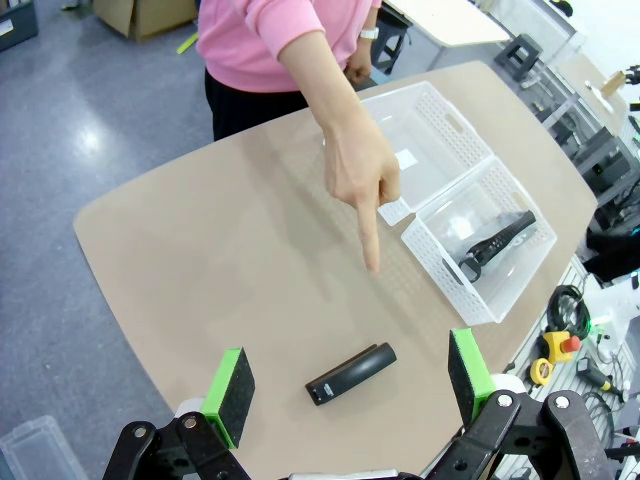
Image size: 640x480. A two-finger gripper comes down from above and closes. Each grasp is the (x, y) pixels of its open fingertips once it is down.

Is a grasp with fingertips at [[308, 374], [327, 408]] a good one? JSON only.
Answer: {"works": false, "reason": "off_balance"}

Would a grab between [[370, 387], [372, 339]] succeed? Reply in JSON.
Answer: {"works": true}

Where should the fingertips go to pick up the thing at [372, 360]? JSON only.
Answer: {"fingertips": [[338, 358], [357, 390]]}

